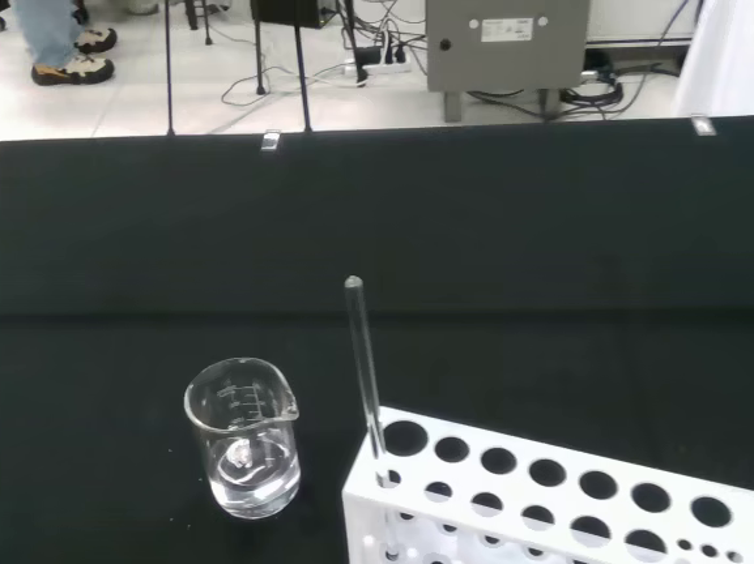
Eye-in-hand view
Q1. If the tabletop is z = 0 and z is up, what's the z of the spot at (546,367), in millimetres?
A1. 0 mm

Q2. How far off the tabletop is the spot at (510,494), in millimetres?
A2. 88 mm

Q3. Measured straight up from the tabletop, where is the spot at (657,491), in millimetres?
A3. 80 mm

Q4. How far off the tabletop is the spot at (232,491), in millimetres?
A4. 31 mm

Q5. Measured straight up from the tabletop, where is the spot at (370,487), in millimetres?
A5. 88 mm

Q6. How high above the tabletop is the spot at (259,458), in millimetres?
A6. 57 mm

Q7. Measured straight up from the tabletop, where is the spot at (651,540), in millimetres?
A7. 79 mm

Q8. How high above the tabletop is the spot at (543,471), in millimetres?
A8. 78 mm

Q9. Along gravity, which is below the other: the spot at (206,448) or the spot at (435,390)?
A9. the spot at (435,390)

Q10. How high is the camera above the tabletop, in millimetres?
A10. 477 mm

